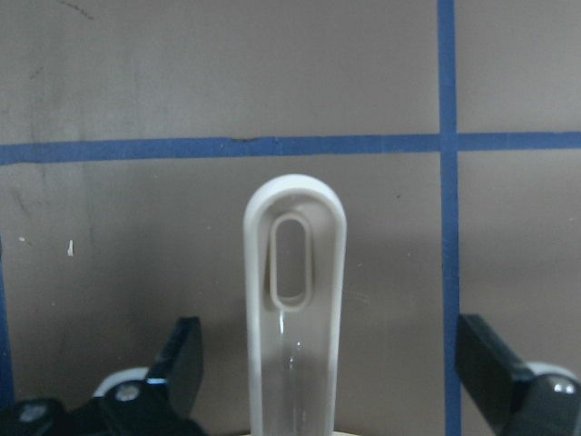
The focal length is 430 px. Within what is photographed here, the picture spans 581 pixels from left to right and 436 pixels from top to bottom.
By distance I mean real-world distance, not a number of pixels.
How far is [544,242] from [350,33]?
0.16 meters

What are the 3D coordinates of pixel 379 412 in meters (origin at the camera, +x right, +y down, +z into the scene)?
(0.046, 0.109, 0.235)

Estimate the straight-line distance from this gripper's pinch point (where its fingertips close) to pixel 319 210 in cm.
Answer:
7.8

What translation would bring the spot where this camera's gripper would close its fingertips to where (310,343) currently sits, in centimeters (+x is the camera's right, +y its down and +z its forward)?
(-0.4, 3.0, 6.9)

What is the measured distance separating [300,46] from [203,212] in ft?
0.32

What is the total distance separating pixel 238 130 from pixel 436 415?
0.630 ft

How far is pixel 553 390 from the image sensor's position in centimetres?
9.4

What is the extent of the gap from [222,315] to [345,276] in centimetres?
6.8

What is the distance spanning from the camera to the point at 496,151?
234mm

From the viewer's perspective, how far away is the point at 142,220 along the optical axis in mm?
215

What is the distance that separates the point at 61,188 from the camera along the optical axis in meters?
0.21

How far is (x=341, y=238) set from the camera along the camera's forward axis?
0.745 feet

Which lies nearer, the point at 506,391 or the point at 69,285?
the point at 506,391

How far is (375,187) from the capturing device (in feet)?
0.75

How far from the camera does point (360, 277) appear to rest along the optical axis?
0.753ft

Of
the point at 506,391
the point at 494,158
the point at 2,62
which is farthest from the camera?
the point at 494,158

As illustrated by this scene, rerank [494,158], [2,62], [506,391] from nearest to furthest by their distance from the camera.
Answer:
[506,391]
[2,62]
[494,158]

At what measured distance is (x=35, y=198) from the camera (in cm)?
20.9

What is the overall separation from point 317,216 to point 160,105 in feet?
0.32

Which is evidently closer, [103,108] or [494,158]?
[103,108]

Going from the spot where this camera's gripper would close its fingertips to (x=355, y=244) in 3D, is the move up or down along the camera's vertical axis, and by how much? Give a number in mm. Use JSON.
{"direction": "up", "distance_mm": 24}

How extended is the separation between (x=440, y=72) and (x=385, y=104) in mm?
35

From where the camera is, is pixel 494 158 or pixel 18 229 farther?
pixel 494 158

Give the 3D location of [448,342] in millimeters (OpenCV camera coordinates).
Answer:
(85, 71, 238)

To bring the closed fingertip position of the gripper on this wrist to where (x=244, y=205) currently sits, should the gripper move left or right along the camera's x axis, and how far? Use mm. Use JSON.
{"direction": "left", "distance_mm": 39}

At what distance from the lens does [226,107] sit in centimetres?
21.6

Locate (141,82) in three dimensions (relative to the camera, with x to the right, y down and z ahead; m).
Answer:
(-0.078, -0.067, 0.211)
